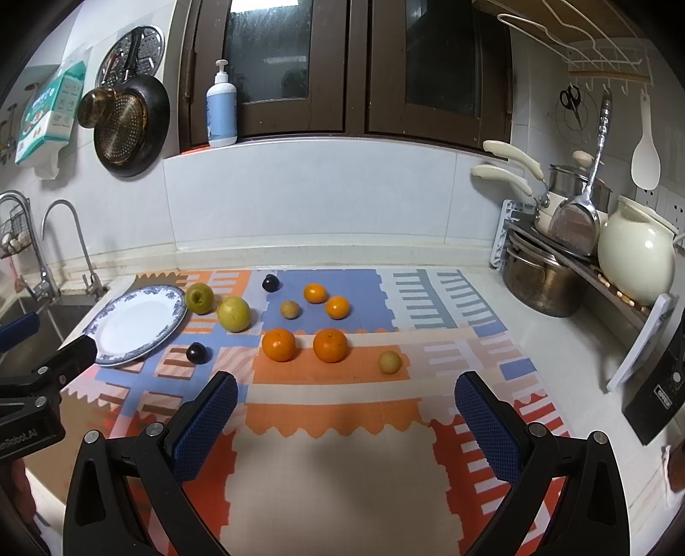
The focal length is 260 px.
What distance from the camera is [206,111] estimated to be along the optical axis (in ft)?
1.185

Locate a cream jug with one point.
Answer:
[638,252]

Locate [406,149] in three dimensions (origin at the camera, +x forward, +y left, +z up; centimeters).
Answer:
(42.9, -11.2, 27.0)

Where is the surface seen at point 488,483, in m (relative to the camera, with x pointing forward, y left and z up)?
(0.169, -0.130, -0.174)

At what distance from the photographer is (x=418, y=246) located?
0.522m

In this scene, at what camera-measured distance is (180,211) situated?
447mm

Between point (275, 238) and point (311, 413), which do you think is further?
point (275, 238)

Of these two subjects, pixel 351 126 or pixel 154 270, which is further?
pixel 154 270

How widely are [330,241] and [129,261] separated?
19.29 inches

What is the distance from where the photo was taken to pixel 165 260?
0.484m

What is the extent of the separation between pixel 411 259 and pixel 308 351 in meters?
0.316

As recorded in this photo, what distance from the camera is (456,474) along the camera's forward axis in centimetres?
18.3

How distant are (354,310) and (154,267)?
0.469 meters

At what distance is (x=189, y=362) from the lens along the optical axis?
0.938 feet

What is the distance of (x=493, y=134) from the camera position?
46.6 centimetres

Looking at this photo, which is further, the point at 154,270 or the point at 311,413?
the point at 154,270

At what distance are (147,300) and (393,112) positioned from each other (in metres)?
0.605

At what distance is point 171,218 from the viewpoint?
0.452 meters
